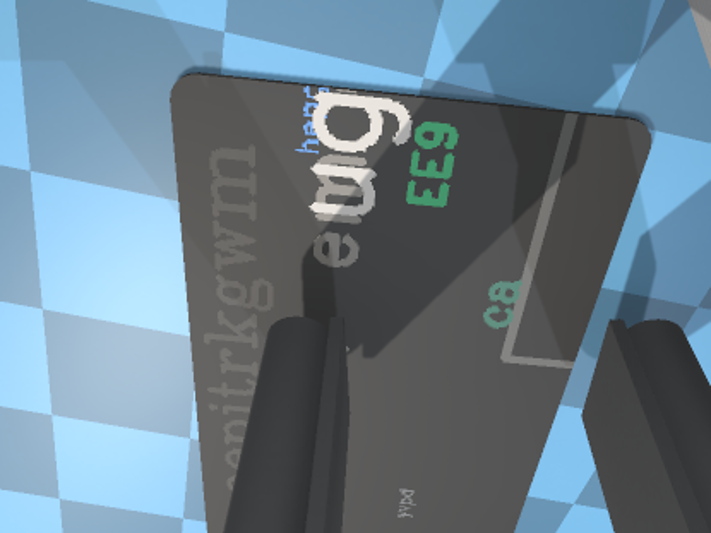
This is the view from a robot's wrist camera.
point 62,26 vs point 232,396 farther:
point 232,396
point 257,353 vs point 460,26 farther:
point 257,353
point 386,347 range from camera:
0.09 meters
the card near 417,275 depth estimate:
0.08 meters
Euclidean distance the card near 417,275 to point 571,276:
0.02 meters
point 571,276 depth (from camera):
0.08 meters
